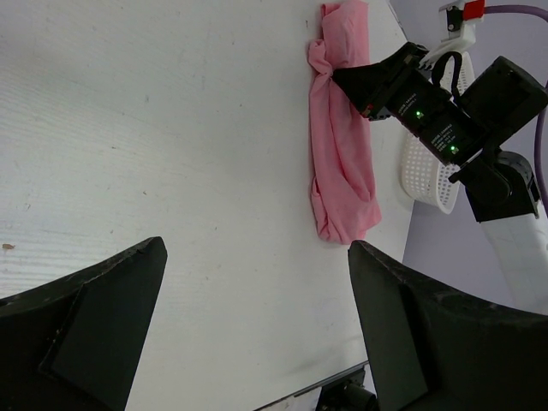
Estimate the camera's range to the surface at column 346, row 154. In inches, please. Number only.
19.6

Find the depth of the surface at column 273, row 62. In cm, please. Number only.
39.8

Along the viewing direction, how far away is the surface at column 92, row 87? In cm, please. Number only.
25.3

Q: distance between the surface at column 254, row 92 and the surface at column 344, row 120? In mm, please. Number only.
168

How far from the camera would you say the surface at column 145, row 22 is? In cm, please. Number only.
27.6

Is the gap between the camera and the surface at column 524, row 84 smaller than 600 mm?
Yes.

